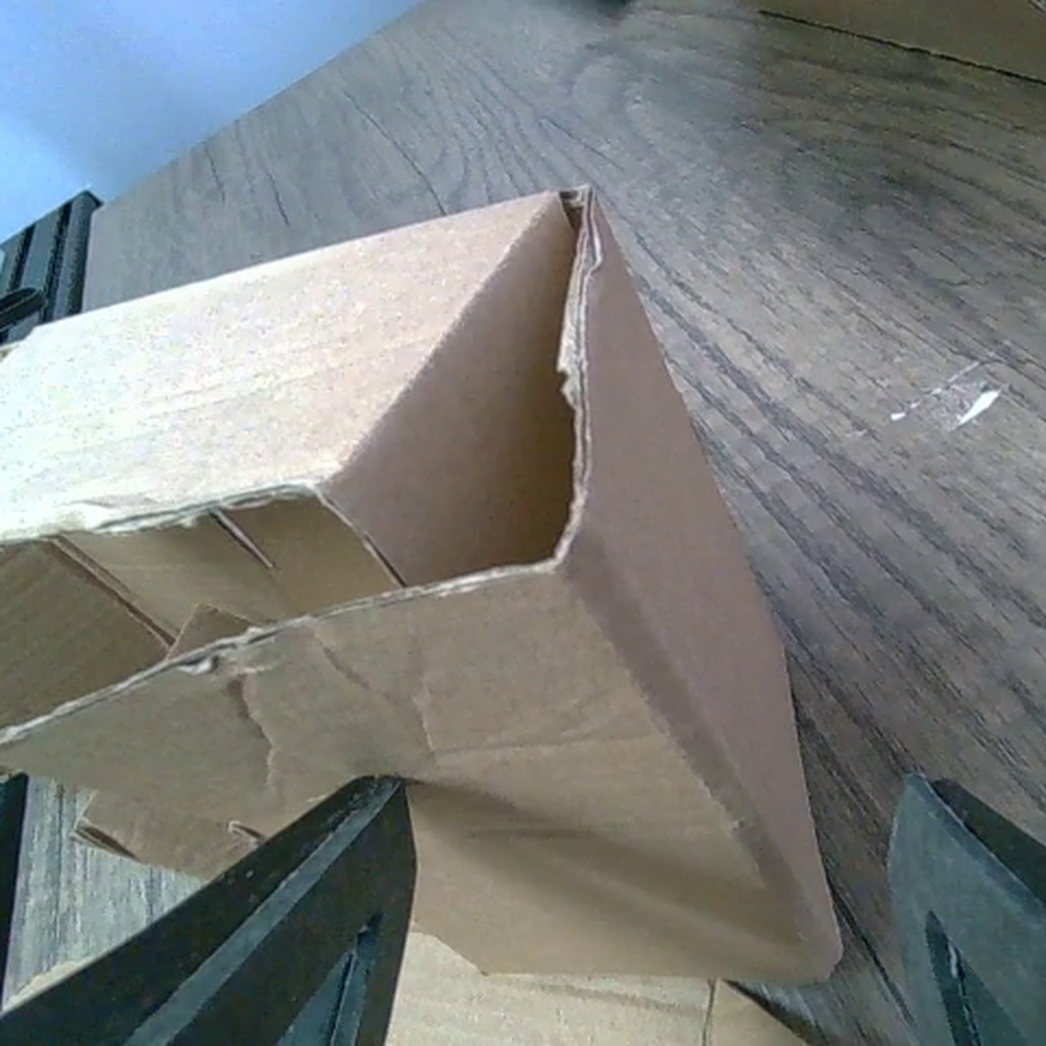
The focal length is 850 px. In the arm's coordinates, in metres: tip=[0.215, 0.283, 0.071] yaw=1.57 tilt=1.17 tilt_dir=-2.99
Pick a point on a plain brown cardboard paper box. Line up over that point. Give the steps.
Plain brown cardboard paper box: pixel (513, 676)
Spot straight below the gripper: (650, 829)
Error right in the picture ~ -0.002 m
Error up in the picture ~ 0.003 m
Picture right, in the arm's axes = (cos(yaw), sin(yaw)) = (cos(1.57), sin(1.57)) = (0.001, 1.000)
Picture up, in the arm's axes = (-sin(yaw), cos(yaw)) = (-1.000, 0.001)
Move = error right * picture right + error up * picture up = -0.002 * (0.001, 1.000) + 0.003 * (-1.000, 0.001) = (-0.003, -0.002) m
New position = tip + move = (0.215, 0.283) + (-0.003, -0.002) = (0.212, 0.281) m
Distance to move = sqrt((-0.003)**2 + (-0.002)**2) = 0.004 m
Already lined up (within 0.02 m)? 0.004 < 0.02, so yes
